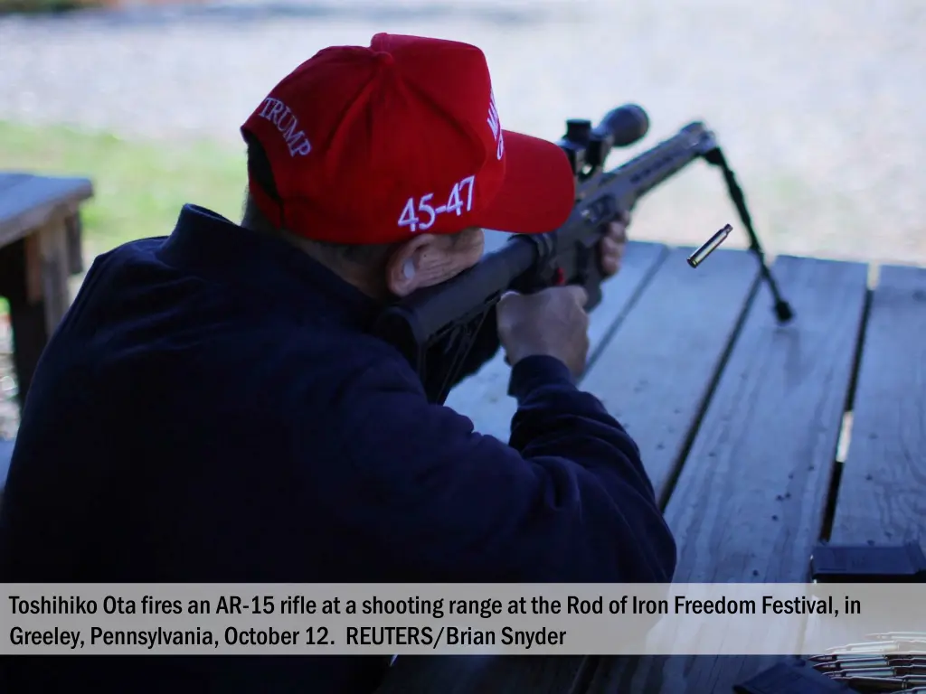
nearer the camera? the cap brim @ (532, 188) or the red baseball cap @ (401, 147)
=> the red baseball cap
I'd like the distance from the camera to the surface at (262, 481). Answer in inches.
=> roughly 43.7 inches
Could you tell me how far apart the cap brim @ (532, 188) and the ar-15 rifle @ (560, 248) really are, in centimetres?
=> roughly 16.8 centimetres
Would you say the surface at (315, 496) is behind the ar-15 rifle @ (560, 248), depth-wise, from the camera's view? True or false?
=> false
